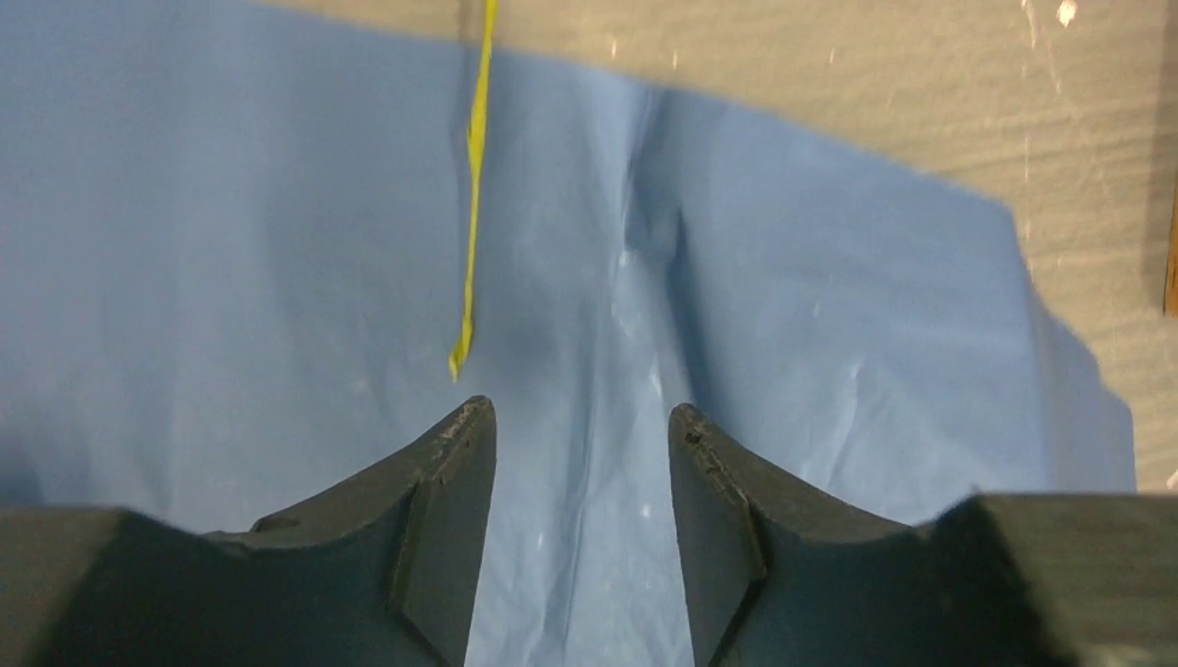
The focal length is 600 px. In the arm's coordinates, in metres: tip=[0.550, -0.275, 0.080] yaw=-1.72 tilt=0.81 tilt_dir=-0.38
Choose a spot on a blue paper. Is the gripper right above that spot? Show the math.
Blue paper: at (729, 267)
Where the gripper would land: (546, 378)
Offset right in the picture ≈ 0.051 m
Offset up in the picture ≈ 0.036 m
Picture right, in the arm's axes = (cos(yaw), sin(yaw)) = (cos(-1.72), sin(-1.72)) = (-0.149, -0.989)
Picture up, in the arm's axes = (-sin(yaw), cos(yaw)) = (0.989, -0.149)
Move = offset right · picture right + offset up · picture up = 0.051 · (-0.149, -0.989) + 0.036 · (0.989, -0.149) = (0.028, -0.056) m
Goal = tip + move = (0.550, -0.275) + (0.028, -0.056) = (0.578, -0.331) m
Distance to move = √(0.028² + (-0.056)²) = 0.063 m
Lined up (within 0.02 m)? 0.063 ≥ 0.02, so no
